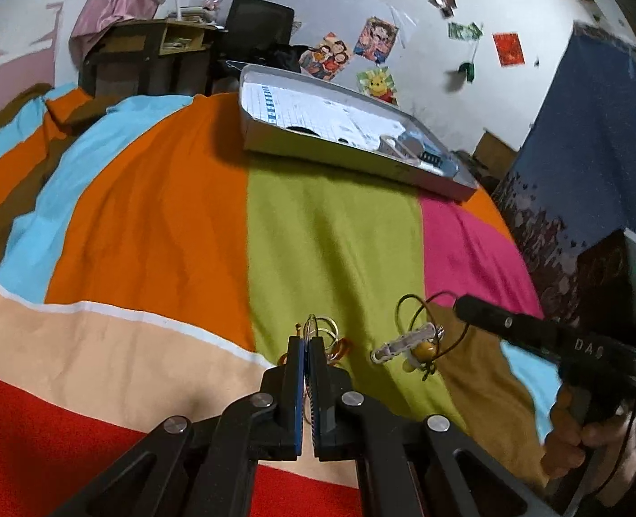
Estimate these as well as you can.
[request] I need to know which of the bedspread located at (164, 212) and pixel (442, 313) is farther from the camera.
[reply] Pixel (442, 313)
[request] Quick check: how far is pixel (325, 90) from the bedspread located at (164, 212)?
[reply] 0.365 m
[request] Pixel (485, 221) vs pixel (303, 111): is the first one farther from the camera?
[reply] Yes
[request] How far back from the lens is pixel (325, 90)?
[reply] 0.424 m
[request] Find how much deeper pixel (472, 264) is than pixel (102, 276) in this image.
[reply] 0.181 m
